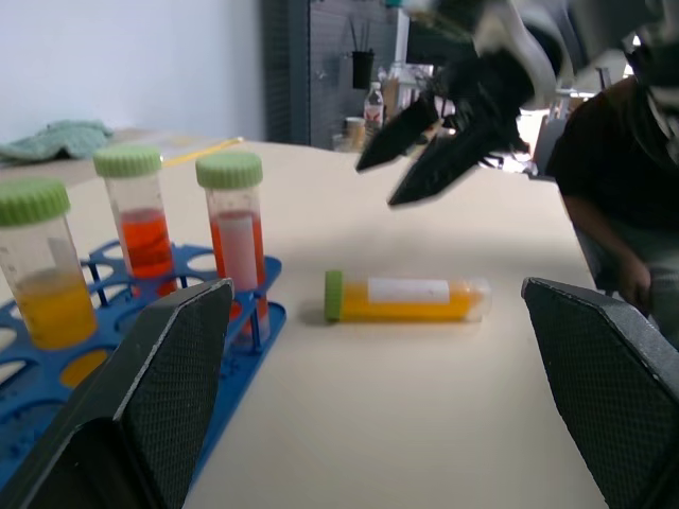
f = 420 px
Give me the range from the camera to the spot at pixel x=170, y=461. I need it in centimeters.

About 7 cm.

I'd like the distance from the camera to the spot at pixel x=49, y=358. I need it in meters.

About 0.18 m.

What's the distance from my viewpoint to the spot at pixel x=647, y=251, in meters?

About 0.90 m.

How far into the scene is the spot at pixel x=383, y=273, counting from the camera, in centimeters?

About 35 cm.

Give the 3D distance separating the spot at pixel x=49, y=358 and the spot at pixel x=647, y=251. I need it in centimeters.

About 107 cm.

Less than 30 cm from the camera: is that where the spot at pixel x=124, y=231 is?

Yes.

